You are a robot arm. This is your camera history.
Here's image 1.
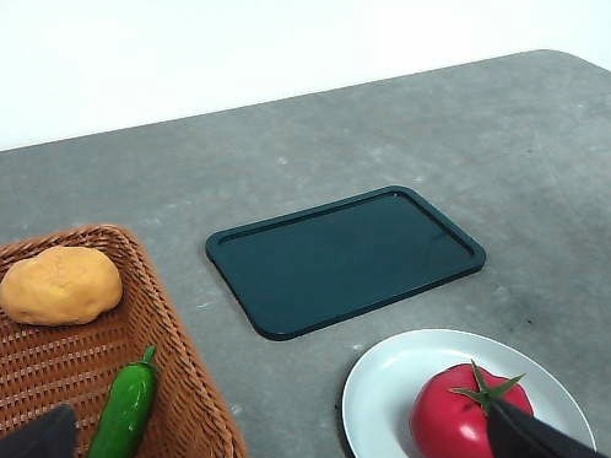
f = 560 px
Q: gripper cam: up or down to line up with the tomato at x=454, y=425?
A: down
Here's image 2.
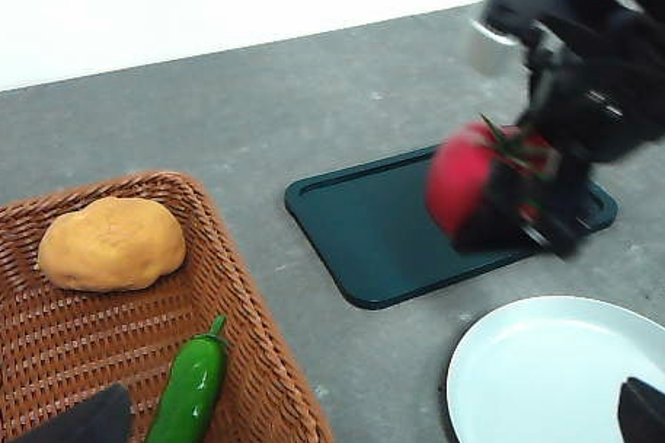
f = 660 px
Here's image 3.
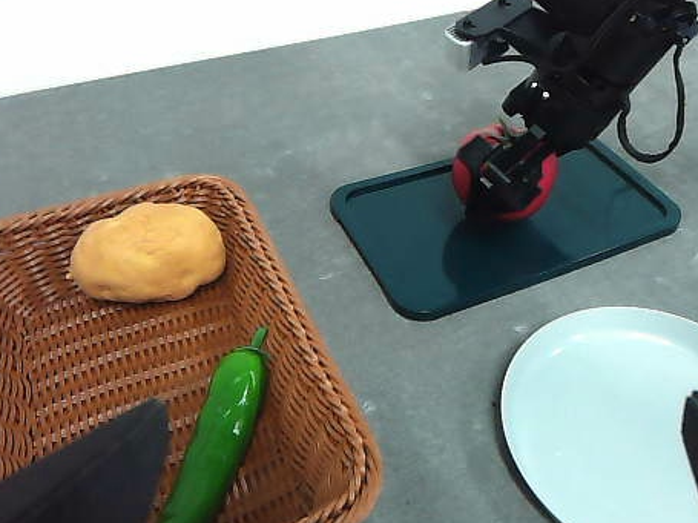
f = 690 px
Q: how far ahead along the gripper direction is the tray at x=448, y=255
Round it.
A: about 40 centimetres
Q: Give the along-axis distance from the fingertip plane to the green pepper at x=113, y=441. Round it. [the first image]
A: about 21 centimetres
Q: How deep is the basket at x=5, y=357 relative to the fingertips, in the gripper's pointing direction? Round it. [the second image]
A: about 28 centimetres
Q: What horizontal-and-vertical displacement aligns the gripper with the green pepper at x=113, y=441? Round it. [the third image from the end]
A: 11 centimetres to the left, 16 centimetres down
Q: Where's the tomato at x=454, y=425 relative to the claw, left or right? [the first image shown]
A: right
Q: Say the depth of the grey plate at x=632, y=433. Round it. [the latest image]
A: about 43 centimetres
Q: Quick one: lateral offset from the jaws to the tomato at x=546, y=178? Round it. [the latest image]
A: 9 centimetres to the right
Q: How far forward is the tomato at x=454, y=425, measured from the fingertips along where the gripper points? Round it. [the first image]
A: about 21 centimetres
